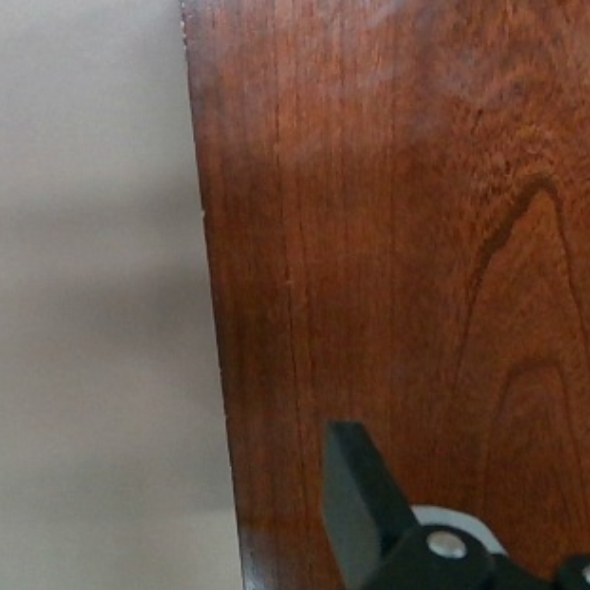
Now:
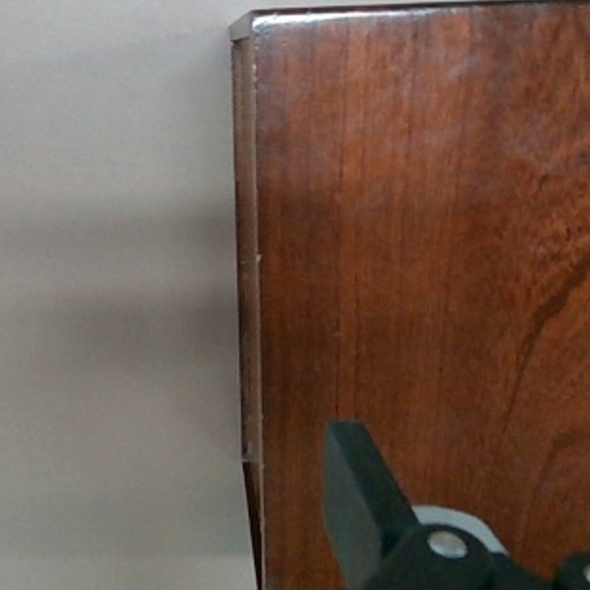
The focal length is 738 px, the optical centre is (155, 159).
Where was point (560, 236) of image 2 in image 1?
[500, 169]
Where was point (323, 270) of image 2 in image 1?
[268, 221]
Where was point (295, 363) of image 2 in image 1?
[248, 314]
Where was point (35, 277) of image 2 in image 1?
[7, 254]
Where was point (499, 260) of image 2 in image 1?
[441, 198]
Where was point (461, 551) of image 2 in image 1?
on the gripper
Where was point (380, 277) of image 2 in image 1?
[324, 224]
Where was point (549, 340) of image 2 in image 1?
[496, 273]
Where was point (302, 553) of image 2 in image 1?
[271, 498]
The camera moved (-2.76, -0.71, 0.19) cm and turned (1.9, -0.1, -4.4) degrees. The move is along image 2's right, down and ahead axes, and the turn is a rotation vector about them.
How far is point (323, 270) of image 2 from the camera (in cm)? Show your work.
Match in image 1: (268, 221)
Lens distortion: small
Without the rotation = (268, 221) rotated by (-1.9, 0.1, 4.4) degrees = (264, 254)
Parallax in x = 264 - 323 = -59 px
Pixels from centre = 264 - 155 = 109 px
Depth = (focal length * move right - pixels from centre * move ahead) / parallax = (738 * (-2.76) - 109 * 0.19) / (-59) = (-2036.88 - 20.71) / (-59) = -2057.59 / (-59) = 34.9 cm
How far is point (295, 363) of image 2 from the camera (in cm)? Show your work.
Match in image 1: (248, 314)
Lens distortion: small
Without the rotation = (248, 314) rotated by (-1.9, 0.1, 4.4) degrees = (237, 347)
Parallax in x = 237 - 295 = -58 px
Pixels from centre = 237 - 155 = 82 px
Depth = (focal length * move right - pixels from centre * move ahead) / parallax = (738 * (-2.76) - 82 * 0.19) / (-58) = (-2036.88 - 15.58) / (-58) = -2052.46 / (-58) = 35.4 cm
